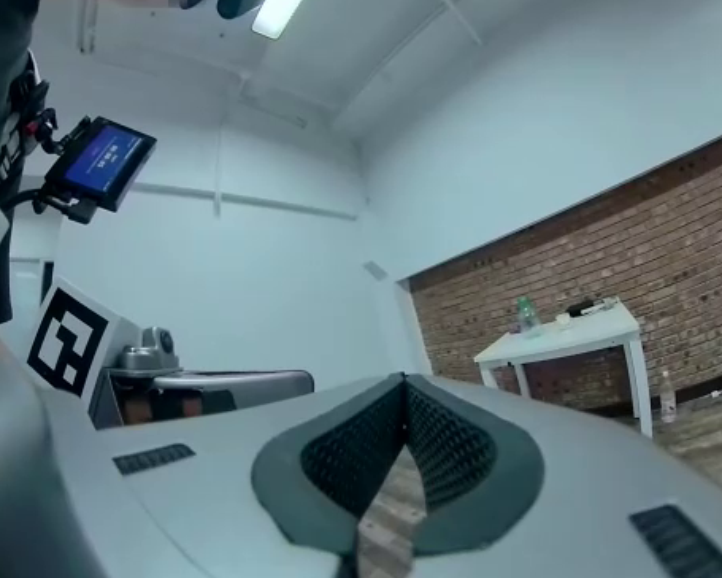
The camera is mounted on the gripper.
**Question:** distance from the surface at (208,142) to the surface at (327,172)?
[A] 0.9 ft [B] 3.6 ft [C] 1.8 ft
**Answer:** [B]

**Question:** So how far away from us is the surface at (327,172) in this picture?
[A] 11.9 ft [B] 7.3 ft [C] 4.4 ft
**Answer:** [B]

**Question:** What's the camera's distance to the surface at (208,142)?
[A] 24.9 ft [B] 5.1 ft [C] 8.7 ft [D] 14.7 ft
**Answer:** [B]

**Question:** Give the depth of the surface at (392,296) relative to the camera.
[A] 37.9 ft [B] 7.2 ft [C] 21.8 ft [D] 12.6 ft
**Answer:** [B]

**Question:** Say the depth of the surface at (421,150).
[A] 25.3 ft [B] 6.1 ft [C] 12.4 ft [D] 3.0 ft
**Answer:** [B]

